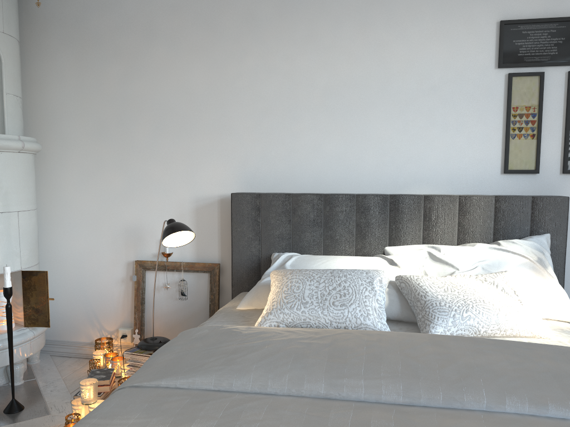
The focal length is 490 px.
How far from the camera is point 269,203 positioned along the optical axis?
8.63 feet

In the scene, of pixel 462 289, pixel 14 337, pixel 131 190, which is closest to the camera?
pixel 462 289

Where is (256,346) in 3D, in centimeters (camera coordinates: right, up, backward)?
(-9, -40, -158)

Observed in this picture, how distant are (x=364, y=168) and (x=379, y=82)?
1.51ft

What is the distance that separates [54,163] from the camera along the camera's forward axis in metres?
3.04

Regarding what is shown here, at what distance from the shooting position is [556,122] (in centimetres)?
247

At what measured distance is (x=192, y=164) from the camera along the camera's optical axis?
2.87 metres

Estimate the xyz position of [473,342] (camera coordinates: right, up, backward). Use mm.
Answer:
(609, -388, -1591)

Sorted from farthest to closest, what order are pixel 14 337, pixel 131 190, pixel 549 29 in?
1. pixel 131 190
2. pixel 14 337
3. pixel 549 29

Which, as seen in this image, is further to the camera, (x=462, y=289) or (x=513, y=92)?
(x=513, y=92)

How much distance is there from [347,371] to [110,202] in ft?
6.89

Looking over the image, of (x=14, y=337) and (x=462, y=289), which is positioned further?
(x=14, y=337)

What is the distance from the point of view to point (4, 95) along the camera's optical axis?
2.57 metres

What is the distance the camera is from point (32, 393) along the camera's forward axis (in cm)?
258

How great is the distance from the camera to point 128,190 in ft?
9.71

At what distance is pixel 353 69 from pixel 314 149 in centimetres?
47

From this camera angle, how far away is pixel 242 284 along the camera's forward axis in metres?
2.70

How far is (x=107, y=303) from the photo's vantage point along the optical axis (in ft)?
10.0

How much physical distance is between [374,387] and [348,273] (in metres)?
0.76

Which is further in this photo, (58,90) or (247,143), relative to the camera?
(58,90)

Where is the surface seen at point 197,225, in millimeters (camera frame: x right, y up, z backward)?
(-514, -17, -2896)

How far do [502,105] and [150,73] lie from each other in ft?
6.36

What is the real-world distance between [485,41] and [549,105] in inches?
17.7
